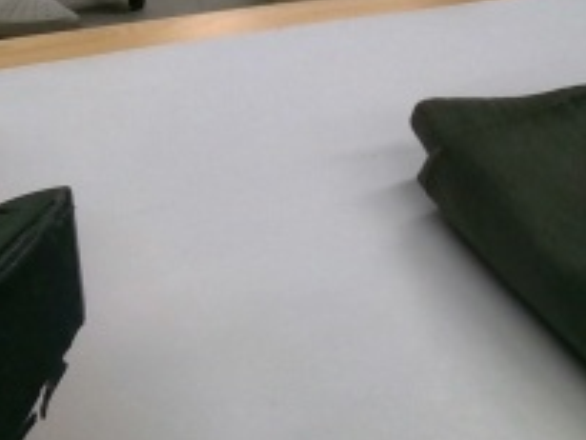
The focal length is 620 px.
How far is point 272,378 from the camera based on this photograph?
0.23 metres

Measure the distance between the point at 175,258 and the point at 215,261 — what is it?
1.7 centimetres

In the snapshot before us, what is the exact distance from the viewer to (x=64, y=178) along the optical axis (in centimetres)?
30.7

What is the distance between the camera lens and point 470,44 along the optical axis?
0.47 metres

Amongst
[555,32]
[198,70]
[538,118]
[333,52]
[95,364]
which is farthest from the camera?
[555,32]

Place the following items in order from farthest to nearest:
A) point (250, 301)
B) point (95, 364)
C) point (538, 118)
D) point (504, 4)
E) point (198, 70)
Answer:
1. point (504, 4)
2. point (198, 70)
3. point (538, 118)
4. point (250, 301)
5. point (95, 364)

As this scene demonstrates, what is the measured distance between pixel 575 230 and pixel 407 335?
0.08 m

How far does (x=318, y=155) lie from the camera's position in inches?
13.26

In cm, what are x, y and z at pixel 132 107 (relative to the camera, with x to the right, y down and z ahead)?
(-9.6, -6.7, 36.4)

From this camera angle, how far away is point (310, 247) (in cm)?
28.0

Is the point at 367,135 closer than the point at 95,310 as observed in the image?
No

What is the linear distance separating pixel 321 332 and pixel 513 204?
94mm

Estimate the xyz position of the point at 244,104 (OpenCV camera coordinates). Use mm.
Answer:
(-30, -71, 375)

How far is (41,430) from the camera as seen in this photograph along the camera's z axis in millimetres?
204

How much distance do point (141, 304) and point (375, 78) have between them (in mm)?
240

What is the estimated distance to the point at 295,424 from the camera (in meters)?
0.21

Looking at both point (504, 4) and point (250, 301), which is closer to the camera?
point (250, 301)

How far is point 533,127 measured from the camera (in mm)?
285

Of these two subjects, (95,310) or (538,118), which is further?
(538,118)

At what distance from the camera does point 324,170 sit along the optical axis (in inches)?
12.90

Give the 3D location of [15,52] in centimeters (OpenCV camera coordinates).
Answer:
(-20.8, -12.5, 45.2)

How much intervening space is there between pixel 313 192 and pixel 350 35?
0.672 ft

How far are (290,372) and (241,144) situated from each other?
152mm
